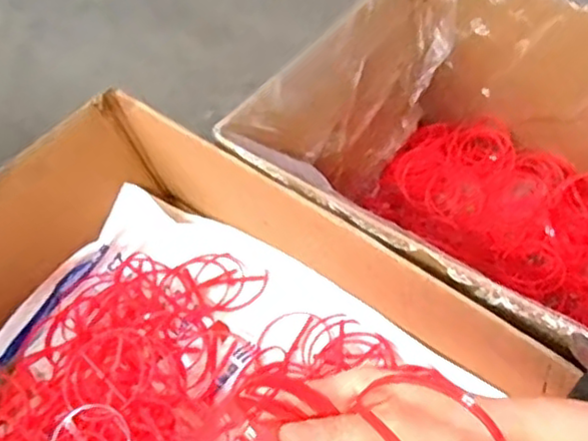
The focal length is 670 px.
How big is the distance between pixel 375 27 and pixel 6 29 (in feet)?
3.099

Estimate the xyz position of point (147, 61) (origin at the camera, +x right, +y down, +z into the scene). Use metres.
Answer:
(-0.269, -0.304, 1.384)

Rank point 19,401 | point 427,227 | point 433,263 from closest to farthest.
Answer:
1. point 433,263
2. point 19,401
3. point 427,227

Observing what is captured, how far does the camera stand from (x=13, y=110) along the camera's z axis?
1376mm

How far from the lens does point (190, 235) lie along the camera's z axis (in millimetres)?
899

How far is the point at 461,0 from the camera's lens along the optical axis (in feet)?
2.952

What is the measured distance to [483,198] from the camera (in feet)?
3.252

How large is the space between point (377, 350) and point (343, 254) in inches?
5.26

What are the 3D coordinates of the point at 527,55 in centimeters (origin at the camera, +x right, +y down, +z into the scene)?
(32.7, -23.2, 90.5)

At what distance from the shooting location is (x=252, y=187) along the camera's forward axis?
73.9cm

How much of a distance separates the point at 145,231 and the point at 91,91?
1.787 ft

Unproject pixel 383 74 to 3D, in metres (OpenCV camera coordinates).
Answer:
(0.126, -0.202, 0.931)

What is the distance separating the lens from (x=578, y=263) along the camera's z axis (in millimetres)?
870

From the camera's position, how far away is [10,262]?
85.7cm

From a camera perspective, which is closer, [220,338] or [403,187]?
[220,338]

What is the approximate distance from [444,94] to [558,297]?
1.217ft

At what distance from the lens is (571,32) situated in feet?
2.738

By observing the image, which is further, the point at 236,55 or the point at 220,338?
the point at 236,55

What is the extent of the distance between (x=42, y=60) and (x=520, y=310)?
1.168 metres

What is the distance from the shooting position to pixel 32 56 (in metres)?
1.460

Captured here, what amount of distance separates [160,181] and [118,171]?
2.45 inches

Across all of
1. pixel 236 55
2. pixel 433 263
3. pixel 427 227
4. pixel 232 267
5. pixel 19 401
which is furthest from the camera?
pixel 236 55
